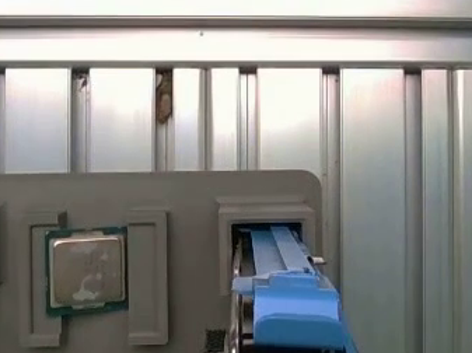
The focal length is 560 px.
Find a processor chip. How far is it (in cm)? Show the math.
Position in the image: (86, 258)
Edges: (84, 231), (87, 310)
Apparent size = √((87 - 84)² + (310 - 231)²) = 79 px
Real size ≈ 3.5 cm
Distance = focal length · real size / apparent size = 560 · 3.5 / 79 = 24.8 cm
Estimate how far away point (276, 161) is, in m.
0.266
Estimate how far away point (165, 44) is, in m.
0.265
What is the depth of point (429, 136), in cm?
27.0
